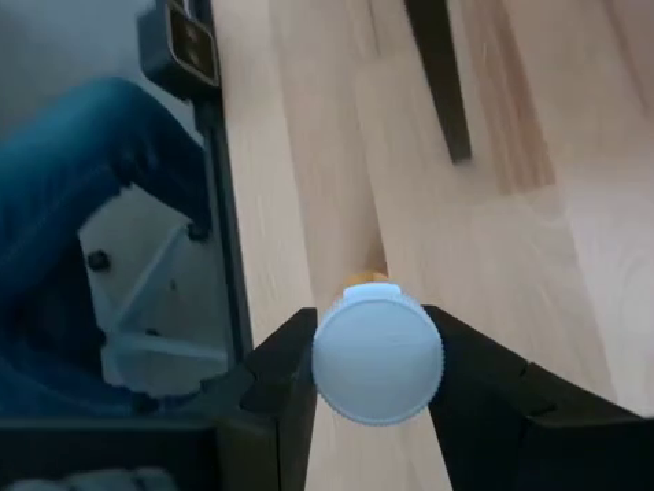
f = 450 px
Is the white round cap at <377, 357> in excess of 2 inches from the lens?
Yes.
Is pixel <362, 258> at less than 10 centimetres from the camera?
No.
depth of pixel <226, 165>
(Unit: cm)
That's 29.8 centimetres.
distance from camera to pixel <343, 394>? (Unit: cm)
It's 8.1 centimetres away.
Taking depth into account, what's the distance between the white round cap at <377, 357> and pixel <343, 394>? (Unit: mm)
It's about 9 millimetres.
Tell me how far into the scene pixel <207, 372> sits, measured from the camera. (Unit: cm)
109.6 centimetres, roughly.
